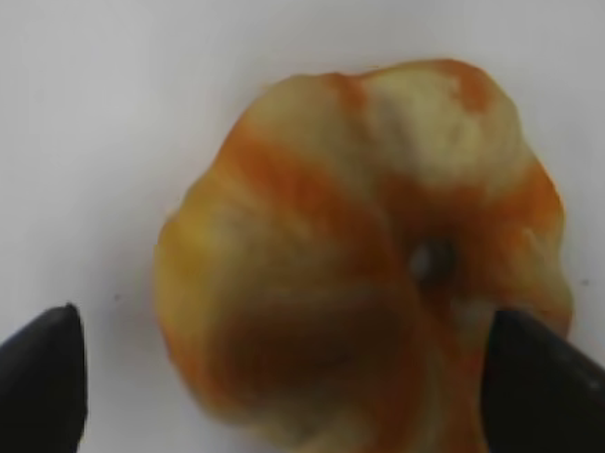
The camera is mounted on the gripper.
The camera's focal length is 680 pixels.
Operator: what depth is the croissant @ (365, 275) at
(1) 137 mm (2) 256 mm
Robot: (1) 137 mm
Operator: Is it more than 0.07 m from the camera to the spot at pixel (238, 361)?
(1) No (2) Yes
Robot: (2) Yes
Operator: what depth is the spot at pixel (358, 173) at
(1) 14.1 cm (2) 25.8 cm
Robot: (1) 14.1 cm
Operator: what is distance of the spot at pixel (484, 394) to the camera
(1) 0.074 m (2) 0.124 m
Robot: (2) 0.124 m
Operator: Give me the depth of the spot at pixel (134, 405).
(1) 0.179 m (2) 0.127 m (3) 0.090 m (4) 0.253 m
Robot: (1) 0.179 m
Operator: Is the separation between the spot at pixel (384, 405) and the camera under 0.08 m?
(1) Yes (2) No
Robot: (2) No
